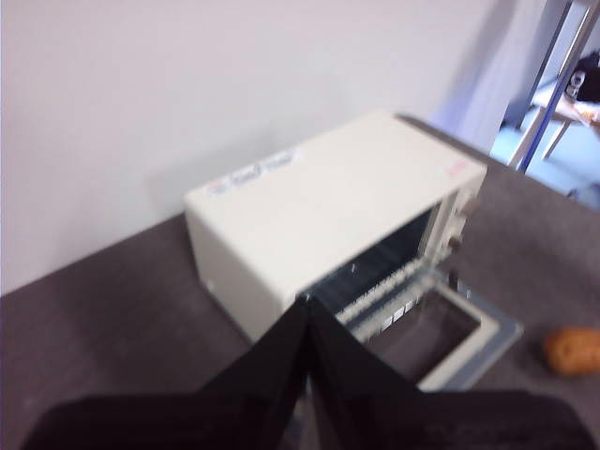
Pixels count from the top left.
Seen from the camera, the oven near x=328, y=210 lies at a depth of twenty inches.
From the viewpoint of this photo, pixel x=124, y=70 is twenty-three inches away.
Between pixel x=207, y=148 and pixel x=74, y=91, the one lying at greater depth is pixel x=207, y=148.
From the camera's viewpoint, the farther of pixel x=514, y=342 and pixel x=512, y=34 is pixel x=512, y=34.
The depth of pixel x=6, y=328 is twenty-four inches.
